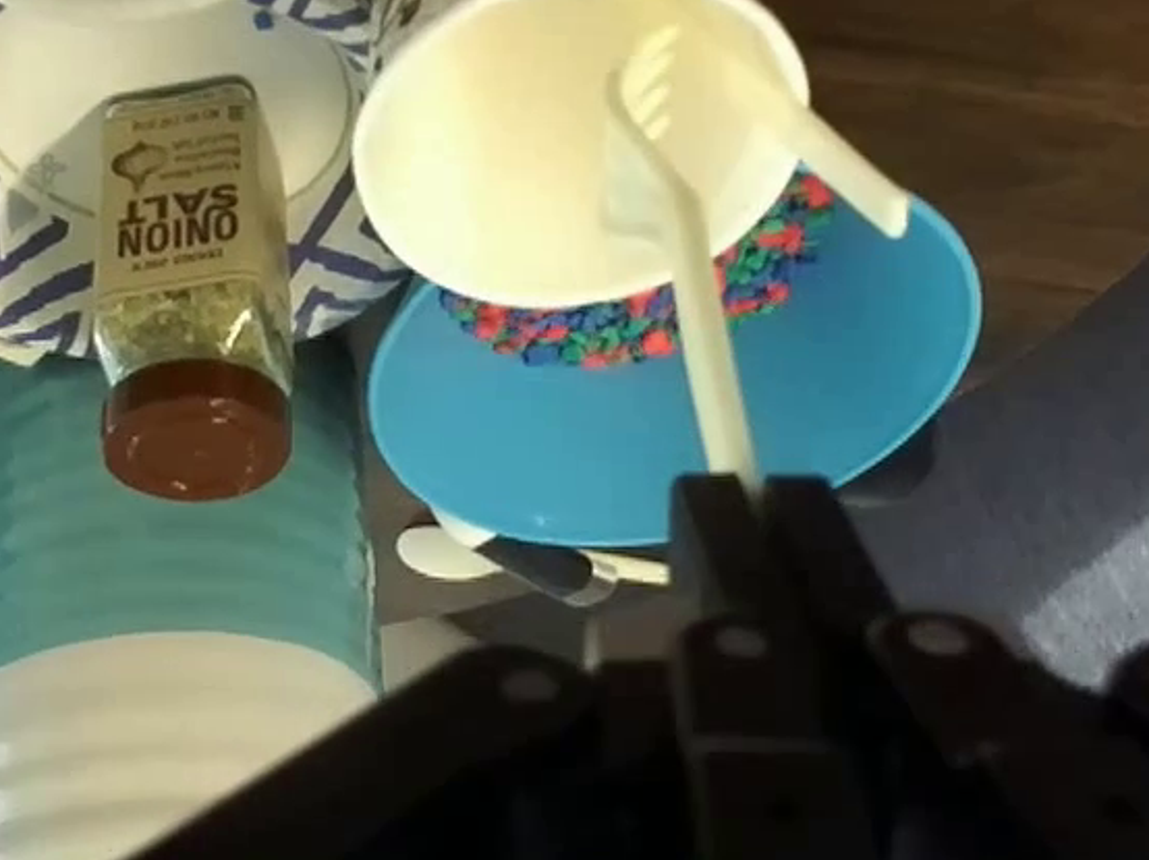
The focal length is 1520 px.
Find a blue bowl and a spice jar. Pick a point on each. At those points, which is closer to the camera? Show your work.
Blue bowl: pixel (546, 450), depth ≈ 50.7 cm
Spice jar: pixel (195, 284), depth ≈ 37.2 cm
Compare the depths: 37.2 < 50.7
Closer to the camera: spice jar
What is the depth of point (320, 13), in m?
0.35
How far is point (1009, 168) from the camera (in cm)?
49.0
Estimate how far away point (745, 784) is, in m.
0.10
